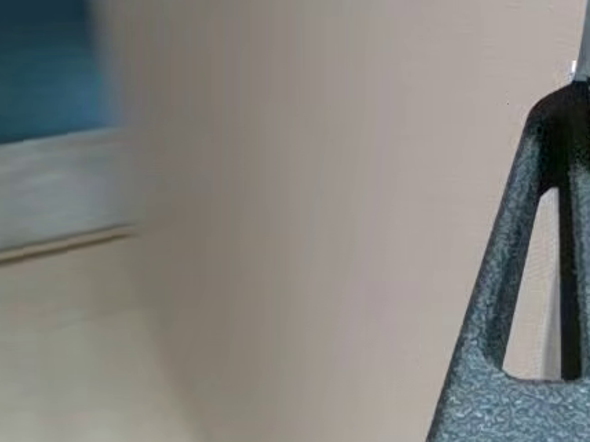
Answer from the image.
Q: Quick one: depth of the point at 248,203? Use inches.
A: 22.2 inches
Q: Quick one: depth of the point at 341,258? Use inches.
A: 16.2 inches
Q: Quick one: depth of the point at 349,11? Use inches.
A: 12.8 inches
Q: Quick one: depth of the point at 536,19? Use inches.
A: 8.2 inches
